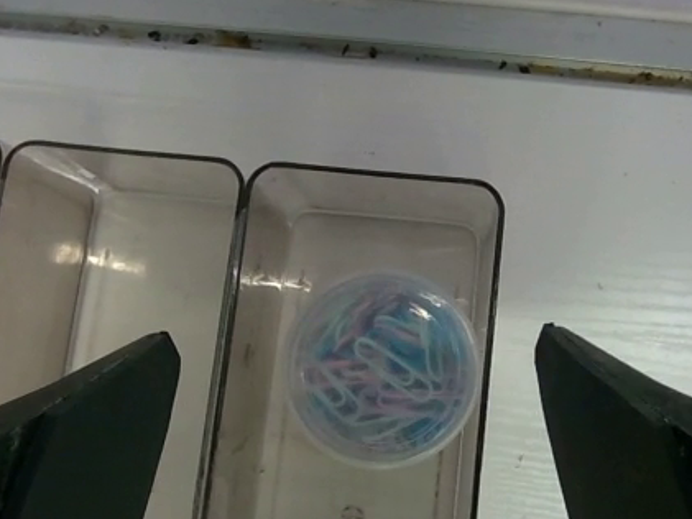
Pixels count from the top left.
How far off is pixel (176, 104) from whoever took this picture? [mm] That's 277 mm.
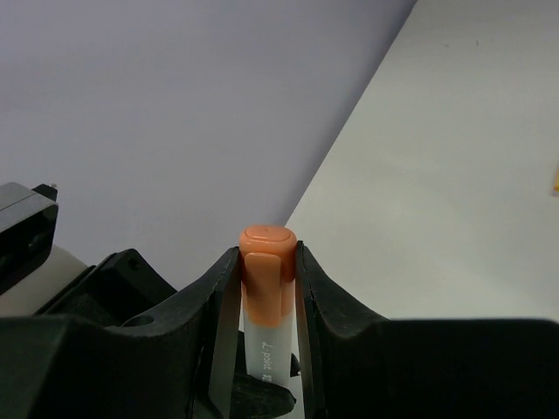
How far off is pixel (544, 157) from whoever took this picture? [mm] That's 322 mm.
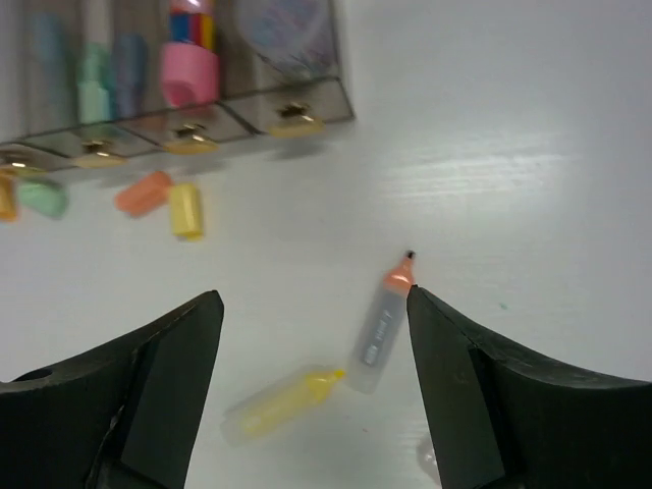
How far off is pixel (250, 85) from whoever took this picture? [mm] That's 302 mm.
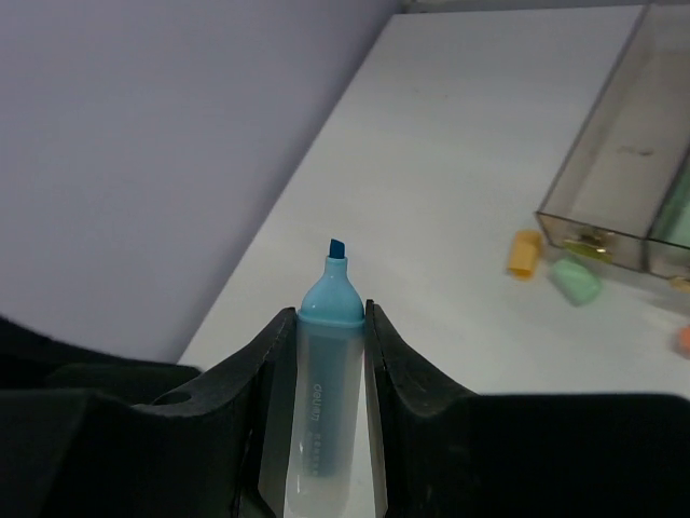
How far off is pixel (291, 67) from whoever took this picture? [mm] That's 605 mm.
